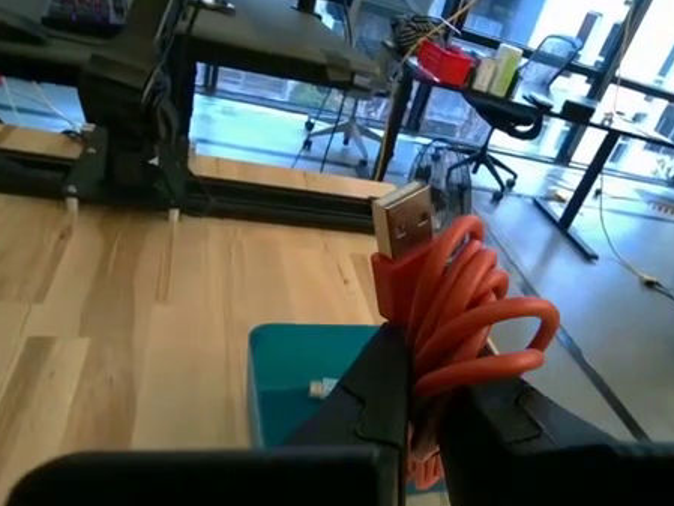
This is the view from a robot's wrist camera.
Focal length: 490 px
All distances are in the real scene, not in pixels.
distance from the point at 248,131 to the point at 470,266 is roughly 315.3 cm
Along the camera's viewing axis, the point at 421,332 is 9.1 cm out.
The distance between the lens and the point at 5,397 is 35.6 cm.
Measured from the camera, the point at 470,266 is 9.0 cm away.
